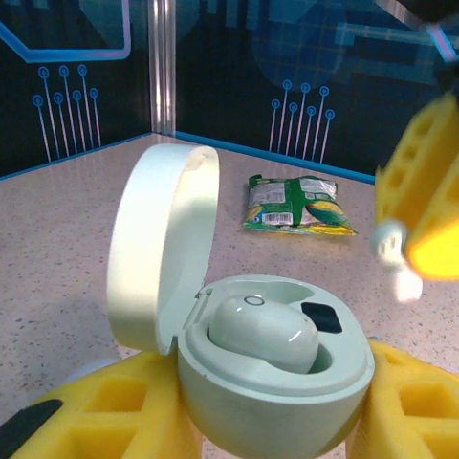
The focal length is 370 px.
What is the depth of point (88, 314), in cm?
30.0
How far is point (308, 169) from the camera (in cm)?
67.9
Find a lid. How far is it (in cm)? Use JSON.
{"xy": [166, 215], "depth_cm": 5.4}
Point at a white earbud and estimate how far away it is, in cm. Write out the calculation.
Location: (257, 327)
Endpoints: (214, 312), (318, 349)
Size in the image = sqrt((318 - 214)^2 + (349 - 312)^2) = 110 px
True size: about 2.0 cm
Distance = focal length * true size / size in the image = 370 * 2.0 / 110 = 6.7 cm
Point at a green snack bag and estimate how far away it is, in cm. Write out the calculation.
Location: (300, 206)
Endpoints: (248, 203), (338, 206)
Size in the image = sqrt((338 - 248)^2 + (206 - 203)^2) = 90 px
True size: about 11.5 cm
Distance = focal length * true size / size in the image = 370 * 11.5 / 90 = 47.3 cm
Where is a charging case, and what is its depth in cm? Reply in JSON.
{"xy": [257, 410], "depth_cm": 5.8}
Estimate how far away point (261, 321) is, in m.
0.066
